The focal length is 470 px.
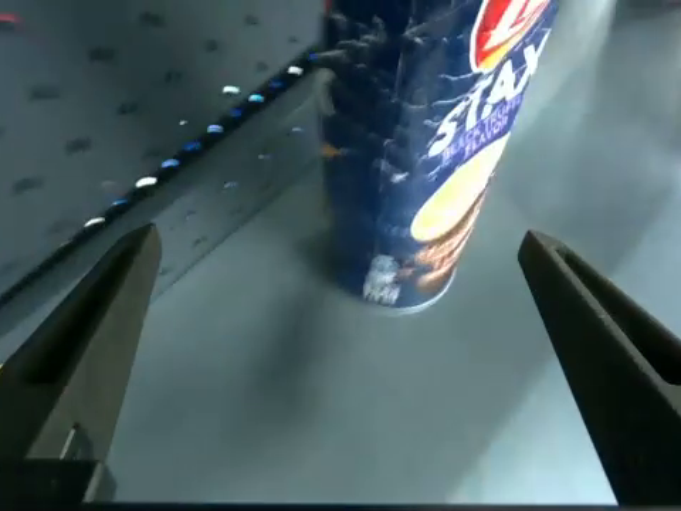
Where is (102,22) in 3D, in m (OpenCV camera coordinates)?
(-0.079, -0.077, 0.150)

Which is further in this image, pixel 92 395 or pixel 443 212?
pixel 443 212

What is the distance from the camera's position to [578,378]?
4.04 inches

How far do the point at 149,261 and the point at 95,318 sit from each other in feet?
0.095

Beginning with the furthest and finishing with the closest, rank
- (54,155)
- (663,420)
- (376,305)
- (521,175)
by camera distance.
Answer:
1. (521,175)
2. (376,305)
3. (54,155)
4. (663,420)

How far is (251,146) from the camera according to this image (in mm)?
236

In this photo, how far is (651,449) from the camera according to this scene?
8.0 cm

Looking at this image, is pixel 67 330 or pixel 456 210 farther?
pixel 456 210

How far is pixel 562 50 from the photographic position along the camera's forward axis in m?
0.349

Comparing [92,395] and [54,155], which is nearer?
[92,395]

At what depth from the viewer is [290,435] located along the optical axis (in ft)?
0.656

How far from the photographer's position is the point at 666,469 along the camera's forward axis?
0.078 meters

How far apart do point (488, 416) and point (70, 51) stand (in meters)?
0.213

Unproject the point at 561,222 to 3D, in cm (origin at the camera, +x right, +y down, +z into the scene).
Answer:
(12.1, -1.8, 26.5)

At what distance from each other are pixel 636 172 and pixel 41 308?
12.60 inches

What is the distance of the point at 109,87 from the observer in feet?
0.532

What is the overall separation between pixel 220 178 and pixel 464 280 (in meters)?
0.133

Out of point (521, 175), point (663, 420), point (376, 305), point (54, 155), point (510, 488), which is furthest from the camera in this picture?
point (521, 175)

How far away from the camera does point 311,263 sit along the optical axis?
24.5 cm

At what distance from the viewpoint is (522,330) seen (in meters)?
0.229

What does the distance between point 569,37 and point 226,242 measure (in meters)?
0.298

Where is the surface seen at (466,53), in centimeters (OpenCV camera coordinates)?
(2.8, -4.5, 10.7)

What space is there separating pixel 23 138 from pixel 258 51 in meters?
0.111
